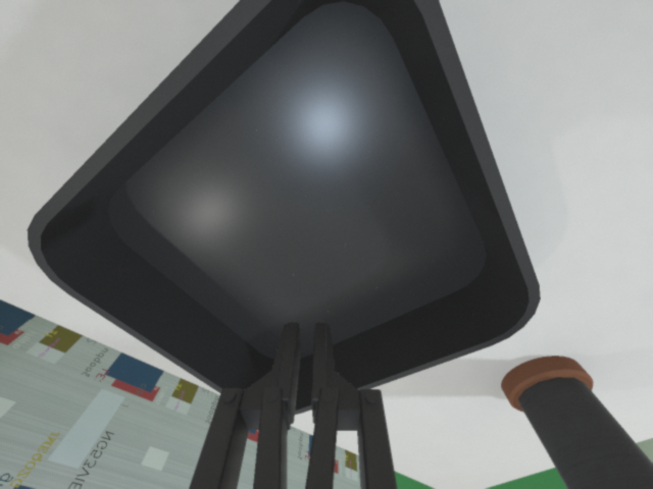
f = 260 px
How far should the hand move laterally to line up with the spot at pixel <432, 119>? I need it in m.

right 0.075 m

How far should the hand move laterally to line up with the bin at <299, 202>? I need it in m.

left 0.013 m

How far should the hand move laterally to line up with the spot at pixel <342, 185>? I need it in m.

right 0.020 m

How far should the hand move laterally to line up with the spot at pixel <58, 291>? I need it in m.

left 0.260 m

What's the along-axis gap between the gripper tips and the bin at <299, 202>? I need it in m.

0.111 m

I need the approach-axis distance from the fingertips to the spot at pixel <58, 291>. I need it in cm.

11.0 cm

